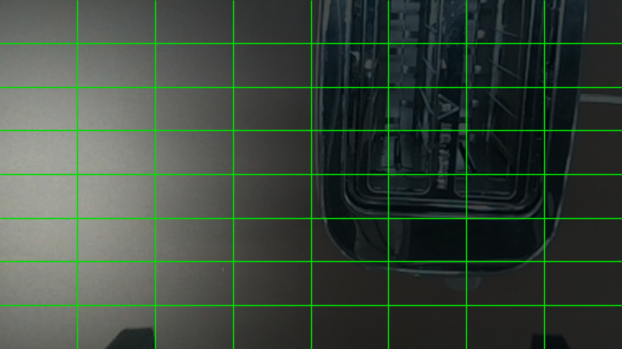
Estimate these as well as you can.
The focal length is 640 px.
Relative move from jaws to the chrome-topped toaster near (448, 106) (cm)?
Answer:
right: 5 cm / up: 4 cm / forward: 21 cm
